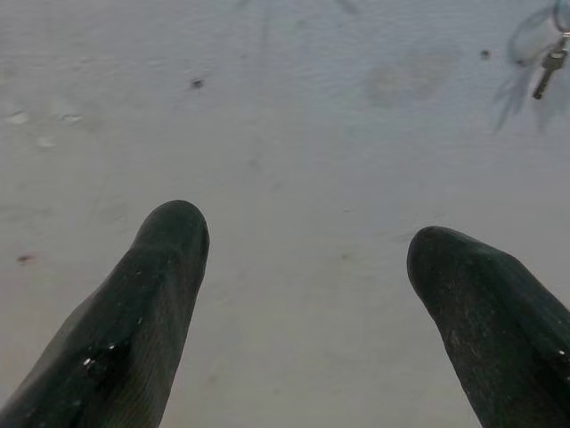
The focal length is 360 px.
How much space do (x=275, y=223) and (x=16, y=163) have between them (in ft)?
0.767

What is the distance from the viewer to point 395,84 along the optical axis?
306 mm

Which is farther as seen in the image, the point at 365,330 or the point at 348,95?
the point at 365,330

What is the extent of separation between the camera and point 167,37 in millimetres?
272

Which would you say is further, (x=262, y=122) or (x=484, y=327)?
(x=262, y=122)

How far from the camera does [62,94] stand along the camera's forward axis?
285 millimetres

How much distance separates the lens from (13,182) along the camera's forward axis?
12.45 inches

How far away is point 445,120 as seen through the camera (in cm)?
32.6

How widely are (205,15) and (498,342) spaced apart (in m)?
0.283

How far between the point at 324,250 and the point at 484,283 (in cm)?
31.3

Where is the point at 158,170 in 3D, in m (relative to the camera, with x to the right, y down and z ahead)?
(-0.116, -0.039, 0.323)

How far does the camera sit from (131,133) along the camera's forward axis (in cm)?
30.4

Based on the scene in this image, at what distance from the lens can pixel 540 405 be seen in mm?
59

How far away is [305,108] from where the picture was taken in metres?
0.309

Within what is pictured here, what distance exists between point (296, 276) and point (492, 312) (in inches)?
13.18

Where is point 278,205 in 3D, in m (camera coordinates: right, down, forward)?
(-0.010, -0.009, 0.353)

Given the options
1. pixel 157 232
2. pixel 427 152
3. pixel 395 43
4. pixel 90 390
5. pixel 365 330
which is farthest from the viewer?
pixel 365 330

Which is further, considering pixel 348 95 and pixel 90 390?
pixel 348 95

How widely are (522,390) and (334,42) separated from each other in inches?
11.00

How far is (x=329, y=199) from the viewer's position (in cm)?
35.5

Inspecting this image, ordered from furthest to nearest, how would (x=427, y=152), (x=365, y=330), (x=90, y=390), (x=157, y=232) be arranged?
(x=365, y=330) > (x=427, y=152) > (x=157, y=232) > (x=90, y=390)

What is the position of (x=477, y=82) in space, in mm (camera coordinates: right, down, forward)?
(165, -115, 312)

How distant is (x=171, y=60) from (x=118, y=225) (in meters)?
0.164
